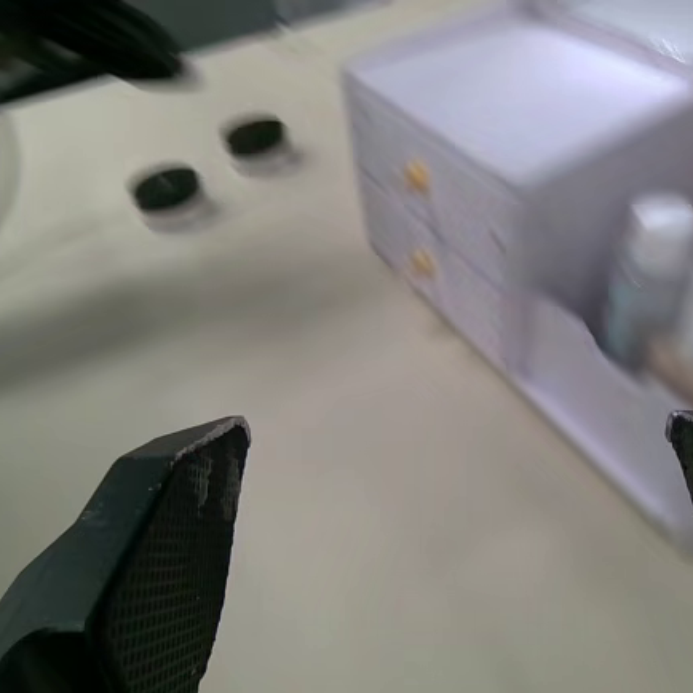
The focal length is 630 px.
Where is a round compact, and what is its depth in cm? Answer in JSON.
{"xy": [256, 139], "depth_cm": 52.8}
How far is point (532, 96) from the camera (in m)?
0.313
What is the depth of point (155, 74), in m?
0.312
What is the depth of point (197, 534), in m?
0.077
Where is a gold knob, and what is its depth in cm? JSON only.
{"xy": [415, 174], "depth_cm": 33.1}
